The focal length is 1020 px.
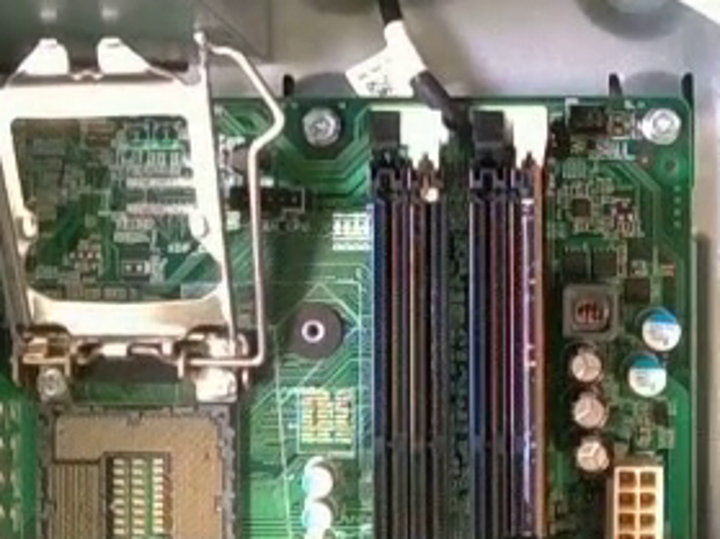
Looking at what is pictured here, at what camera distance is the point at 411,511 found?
0.694ft

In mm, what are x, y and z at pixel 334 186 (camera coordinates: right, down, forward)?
(-5, -18, 218)

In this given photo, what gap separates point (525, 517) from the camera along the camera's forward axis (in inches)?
8.07

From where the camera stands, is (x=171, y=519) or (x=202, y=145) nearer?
(x=202, y=145)

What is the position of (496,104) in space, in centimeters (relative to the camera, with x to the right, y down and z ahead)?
(2.9, -3.4, 21.1)

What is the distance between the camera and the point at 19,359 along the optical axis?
22.1cm

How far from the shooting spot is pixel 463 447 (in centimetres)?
21.0

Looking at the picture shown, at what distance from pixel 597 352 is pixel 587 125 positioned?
4.7 centimetres

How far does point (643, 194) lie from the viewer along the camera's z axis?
0.211 meters

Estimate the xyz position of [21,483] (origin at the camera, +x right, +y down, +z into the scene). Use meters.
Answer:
(-0.071, 0.046, 0.226)

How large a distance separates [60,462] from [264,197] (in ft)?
0.235

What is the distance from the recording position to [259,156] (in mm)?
201

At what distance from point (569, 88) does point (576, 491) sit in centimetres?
8.7

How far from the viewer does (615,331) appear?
0.205 m

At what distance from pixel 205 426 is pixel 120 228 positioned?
4.6 centimetres

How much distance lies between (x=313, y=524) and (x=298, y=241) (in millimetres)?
59

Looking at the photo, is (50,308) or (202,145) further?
(50,308)

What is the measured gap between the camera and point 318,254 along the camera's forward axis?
21.9 centimetres

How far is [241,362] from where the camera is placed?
0.709ft
